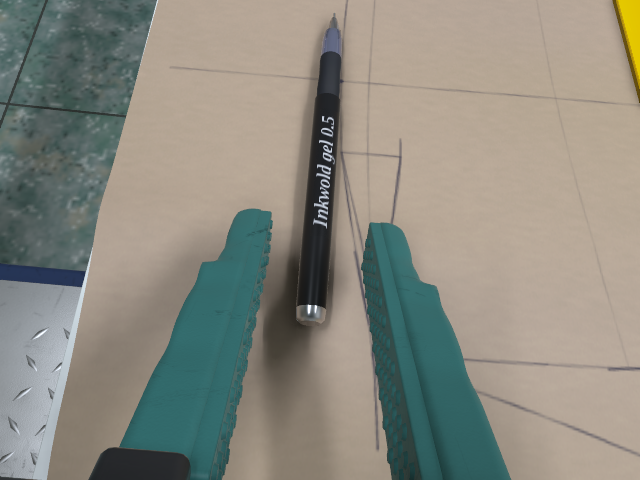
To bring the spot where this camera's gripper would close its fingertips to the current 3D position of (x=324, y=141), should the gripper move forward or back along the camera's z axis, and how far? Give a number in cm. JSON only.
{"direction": "forward", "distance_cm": 2.9}

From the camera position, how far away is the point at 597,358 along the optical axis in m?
0.18

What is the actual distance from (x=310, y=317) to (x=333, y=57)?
111 millimetres

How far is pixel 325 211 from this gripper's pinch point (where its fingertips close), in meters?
0.02

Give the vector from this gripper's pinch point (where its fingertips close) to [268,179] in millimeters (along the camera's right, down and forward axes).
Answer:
(-19, -23, 33)

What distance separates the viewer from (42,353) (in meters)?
0.50

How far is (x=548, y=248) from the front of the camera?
7.85 inches

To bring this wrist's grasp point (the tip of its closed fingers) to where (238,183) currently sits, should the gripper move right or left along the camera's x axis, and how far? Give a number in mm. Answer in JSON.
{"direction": "left", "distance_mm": 31}

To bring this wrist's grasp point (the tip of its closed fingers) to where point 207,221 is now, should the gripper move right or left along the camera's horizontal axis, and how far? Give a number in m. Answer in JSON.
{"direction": "left", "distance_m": 0.041}

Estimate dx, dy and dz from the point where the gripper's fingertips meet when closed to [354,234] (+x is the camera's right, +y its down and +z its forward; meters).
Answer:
(0.013, -0.002, 0.026)

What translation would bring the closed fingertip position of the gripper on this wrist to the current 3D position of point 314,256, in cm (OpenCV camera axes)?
(-0.1, 0.6, 1.0)

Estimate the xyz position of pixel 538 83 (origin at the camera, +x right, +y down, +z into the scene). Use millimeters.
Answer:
(97, -69, 230)

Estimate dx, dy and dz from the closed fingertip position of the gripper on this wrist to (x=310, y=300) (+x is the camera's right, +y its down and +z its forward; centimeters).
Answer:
(-0.3, 2.0, 0.4)

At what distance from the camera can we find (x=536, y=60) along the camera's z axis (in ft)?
0.77

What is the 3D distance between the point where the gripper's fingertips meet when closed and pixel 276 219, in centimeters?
3.1

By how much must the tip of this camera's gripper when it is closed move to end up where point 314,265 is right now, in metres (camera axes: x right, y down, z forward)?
(-0.001, 0.009, 0.009)

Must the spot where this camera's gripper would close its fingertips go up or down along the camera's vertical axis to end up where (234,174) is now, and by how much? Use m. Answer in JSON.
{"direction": "up", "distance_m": 0.025}

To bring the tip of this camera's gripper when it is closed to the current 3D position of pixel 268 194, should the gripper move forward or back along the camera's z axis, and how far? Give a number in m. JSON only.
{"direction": "forward", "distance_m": 0.030}
